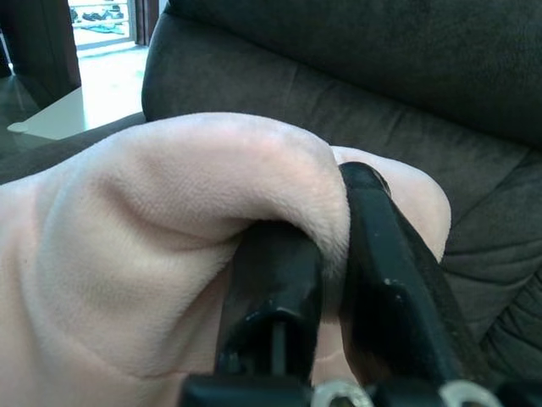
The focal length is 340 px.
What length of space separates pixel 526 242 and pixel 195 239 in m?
0.519

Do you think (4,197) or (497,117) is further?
(497,117)

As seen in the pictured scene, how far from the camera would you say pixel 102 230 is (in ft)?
0.228

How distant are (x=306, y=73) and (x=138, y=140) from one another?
0.451 m

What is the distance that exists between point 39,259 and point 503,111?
0.484m

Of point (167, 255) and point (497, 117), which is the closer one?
point (167, 255)

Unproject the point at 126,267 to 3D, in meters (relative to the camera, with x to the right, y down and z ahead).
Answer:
(-0.029, 0.015, 0.069)

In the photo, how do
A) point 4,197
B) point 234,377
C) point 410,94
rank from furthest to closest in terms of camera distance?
point 410,94
point 4,197
point 234,377

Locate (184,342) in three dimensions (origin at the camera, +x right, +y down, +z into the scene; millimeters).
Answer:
(-19, 33, 76)

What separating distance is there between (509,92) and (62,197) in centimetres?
46.8

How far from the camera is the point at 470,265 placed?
0.469 m

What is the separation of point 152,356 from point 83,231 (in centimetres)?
3.1

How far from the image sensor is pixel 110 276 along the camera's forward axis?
0.069m

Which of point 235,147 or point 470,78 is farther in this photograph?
point 470,78

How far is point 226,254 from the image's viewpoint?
0.070 m

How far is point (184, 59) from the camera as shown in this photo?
1.722 ft

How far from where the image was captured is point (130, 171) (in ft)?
0.220

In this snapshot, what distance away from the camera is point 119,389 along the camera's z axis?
7.5 centimetres

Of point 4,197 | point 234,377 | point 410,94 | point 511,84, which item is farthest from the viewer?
point 410,94

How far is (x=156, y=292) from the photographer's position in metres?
0.069

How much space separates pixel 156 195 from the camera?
6.5cm

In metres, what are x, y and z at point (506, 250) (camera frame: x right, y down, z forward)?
(0.317, 0.075, 0.453)

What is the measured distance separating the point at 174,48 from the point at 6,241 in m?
0.514
